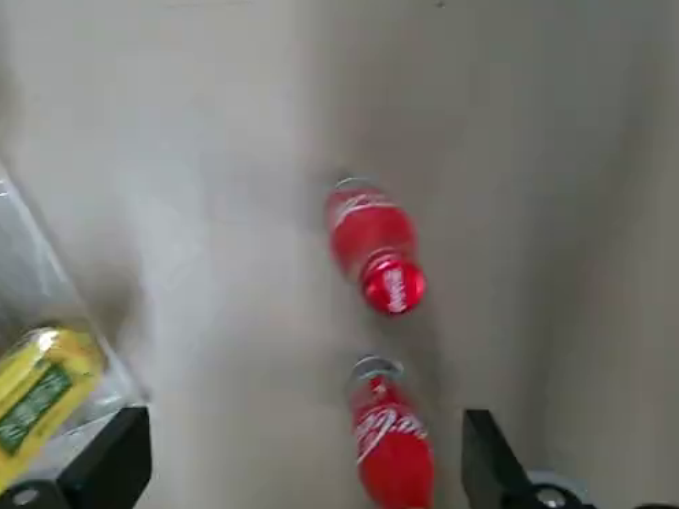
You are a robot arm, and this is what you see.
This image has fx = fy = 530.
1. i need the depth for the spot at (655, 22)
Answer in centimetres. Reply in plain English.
39.1 cm from the camera.
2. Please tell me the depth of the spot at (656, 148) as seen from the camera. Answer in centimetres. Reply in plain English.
That's 41.7 cm.
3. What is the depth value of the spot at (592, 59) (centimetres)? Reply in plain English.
About 39.6 cm.
